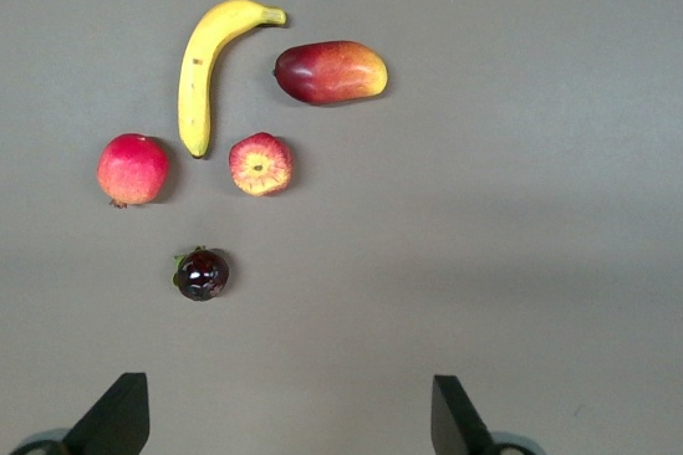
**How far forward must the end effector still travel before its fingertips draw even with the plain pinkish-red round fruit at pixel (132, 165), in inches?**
Approx. 14.4 inches.

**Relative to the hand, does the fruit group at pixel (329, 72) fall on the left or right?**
Right, that's it.

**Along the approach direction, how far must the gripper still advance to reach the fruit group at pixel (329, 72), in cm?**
36.4 centimetres ahead.

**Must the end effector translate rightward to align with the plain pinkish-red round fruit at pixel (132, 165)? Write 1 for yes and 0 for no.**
0

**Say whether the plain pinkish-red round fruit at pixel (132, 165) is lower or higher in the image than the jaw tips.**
The plain pinkish-red round fruit at pixel (132, 165) is higher in the image.

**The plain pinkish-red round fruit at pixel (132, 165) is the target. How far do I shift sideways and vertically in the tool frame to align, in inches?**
It's 7.6 inches to the left and 3.4 inches up.

